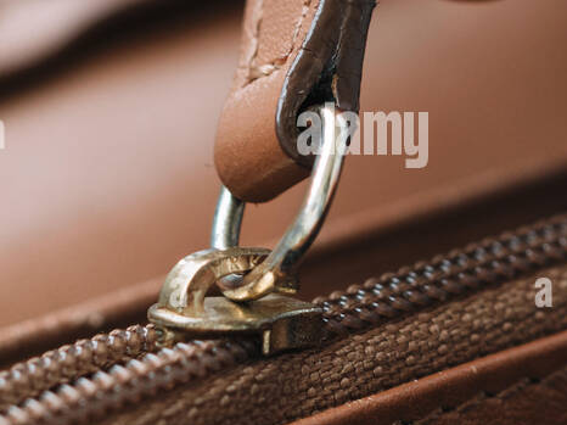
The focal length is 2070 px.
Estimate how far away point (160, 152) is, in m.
0.160
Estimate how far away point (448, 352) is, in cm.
12.5
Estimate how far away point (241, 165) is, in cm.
13.1
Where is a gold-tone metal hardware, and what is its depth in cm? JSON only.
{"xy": [253, 272], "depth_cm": 12.7}
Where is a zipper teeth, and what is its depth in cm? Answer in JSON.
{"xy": [57, 406], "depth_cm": 11.6}
